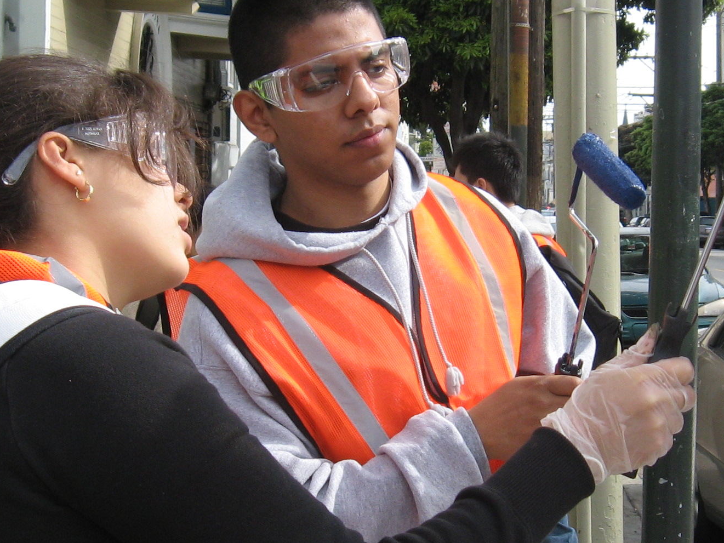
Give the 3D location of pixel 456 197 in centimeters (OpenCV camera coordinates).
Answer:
(15, -12, 209)

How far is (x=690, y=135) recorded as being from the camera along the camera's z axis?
3431 millimetres

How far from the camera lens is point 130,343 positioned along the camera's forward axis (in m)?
1.22

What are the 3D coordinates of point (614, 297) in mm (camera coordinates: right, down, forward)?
(982, 101, 5014)

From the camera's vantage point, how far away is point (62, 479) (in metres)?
1.18

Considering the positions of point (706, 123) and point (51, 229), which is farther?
point (706, 123)

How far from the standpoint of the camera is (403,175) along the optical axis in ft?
6.75

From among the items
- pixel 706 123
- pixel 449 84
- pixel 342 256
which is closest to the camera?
pixel 342 256

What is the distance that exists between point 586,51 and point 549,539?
185 centimetres

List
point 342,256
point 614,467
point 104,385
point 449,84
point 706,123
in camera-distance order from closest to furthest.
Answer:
point 104,385 < point 614,467 < point 342,256 < point 449,84 < point 706,123

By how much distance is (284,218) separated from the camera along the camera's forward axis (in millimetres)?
2023

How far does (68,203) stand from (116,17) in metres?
11.6

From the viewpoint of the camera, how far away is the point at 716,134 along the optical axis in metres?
46.7

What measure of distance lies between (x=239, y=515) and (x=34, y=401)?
0.21m

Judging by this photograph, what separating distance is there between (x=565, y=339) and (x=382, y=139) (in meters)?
0.45

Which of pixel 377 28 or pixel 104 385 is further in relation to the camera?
pixel 377 28

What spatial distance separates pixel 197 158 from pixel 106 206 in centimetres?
26

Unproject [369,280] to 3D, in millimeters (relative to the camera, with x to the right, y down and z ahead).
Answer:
(11, 13, 1908)

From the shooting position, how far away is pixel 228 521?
3.89 feet

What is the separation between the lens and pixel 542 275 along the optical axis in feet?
6.83

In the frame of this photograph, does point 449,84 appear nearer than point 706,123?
Yes

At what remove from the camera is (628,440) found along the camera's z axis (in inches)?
56.7

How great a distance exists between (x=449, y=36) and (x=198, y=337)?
1611 centimetres
